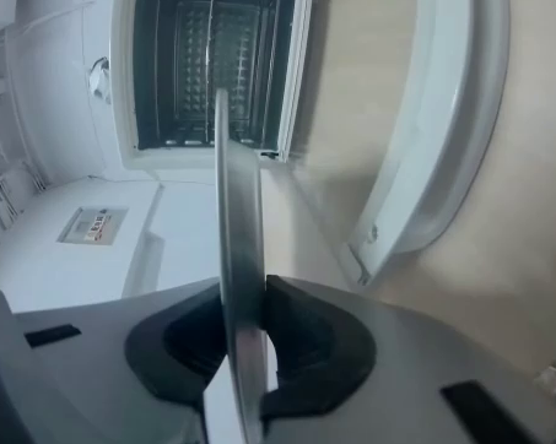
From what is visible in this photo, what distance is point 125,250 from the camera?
1093mm

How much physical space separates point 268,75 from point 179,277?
137.4cm

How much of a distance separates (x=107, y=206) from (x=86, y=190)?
0.473 m

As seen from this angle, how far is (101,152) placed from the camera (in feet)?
4.376

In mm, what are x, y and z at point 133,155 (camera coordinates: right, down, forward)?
(-205, -89, 204)

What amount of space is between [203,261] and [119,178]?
55.57 inches

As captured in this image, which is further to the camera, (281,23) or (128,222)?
(128,222)

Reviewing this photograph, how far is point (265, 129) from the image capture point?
29.2 cm

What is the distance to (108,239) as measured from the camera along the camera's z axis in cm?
111.5

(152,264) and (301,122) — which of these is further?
(152,264)

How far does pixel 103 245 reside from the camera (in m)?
1.066

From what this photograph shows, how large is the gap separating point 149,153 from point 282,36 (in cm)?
27.5

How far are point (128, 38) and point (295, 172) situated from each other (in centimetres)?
30.7

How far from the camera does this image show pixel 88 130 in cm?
114.0

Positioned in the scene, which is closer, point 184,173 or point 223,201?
point 223,201

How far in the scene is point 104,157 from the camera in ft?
4.533

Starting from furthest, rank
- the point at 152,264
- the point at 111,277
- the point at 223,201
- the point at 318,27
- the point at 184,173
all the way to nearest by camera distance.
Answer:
1. the point at 184,173
2. the point at 152,264
3. the point at 111,277
4. the point at 318,27
5. the point at 223,201

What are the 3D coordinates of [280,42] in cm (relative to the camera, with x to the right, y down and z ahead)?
(1.2, -27.3, 20.5)

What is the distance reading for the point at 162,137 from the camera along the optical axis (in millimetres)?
242

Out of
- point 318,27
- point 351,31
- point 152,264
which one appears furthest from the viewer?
point 152,264

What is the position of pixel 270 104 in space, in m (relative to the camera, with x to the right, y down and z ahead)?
(-0.009, -0.193, 0.269)

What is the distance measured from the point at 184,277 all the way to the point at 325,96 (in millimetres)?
1402

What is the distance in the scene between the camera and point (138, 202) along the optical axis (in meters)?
1.427
